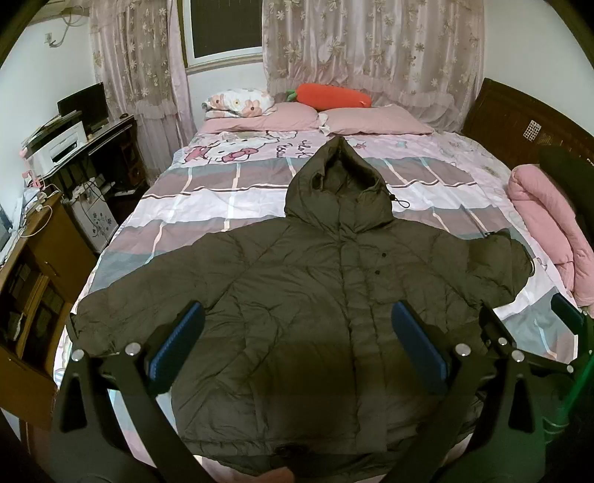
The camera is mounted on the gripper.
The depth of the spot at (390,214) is 53.8 cm.
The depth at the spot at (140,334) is 30.6 cm.
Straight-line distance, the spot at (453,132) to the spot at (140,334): 194.8 cm.
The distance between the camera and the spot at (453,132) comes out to 125.3 cm.
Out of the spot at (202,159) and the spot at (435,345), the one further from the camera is the spot at (202,159).
